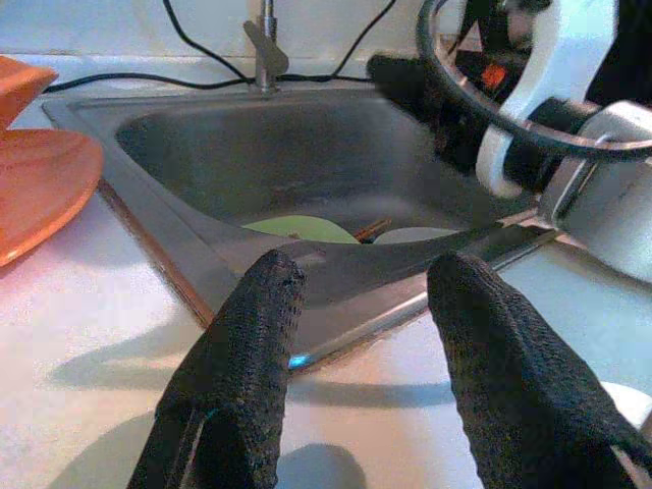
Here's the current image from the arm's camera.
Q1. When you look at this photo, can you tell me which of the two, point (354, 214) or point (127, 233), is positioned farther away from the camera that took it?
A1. Point (354, 214), I'd say.

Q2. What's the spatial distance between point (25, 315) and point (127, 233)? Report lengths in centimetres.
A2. Roughly 6.0 centimetres.

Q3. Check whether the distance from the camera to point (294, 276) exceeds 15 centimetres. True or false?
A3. False.

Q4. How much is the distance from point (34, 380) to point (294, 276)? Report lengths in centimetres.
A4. Straight line: 7.9 centimetres.

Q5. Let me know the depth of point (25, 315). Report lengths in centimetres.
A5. Depth: 13.2 centimetres.

